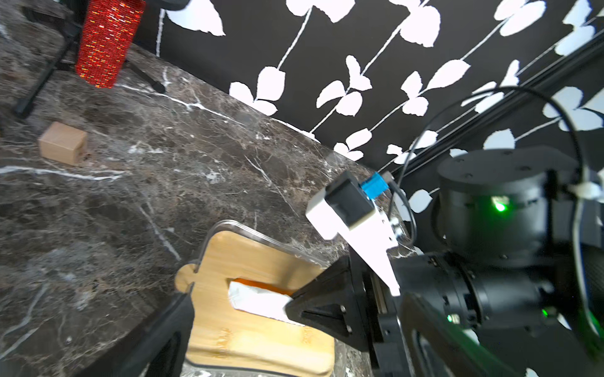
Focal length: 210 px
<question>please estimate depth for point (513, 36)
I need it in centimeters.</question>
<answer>Roughly 54 cm</answer>
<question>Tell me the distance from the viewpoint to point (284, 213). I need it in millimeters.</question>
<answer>Roughly 434 mm</answer>
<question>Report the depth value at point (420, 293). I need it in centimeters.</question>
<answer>Roughly 16 cm</answer>
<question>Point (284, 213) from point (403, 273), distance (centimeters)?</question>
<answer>Roughly 28 cm</answer>
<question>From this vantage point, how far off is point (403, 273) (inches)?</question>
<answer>Roughly 7 in</answer>
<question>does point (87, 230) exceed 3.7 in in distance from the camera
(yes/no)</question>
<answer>Yes</answer>
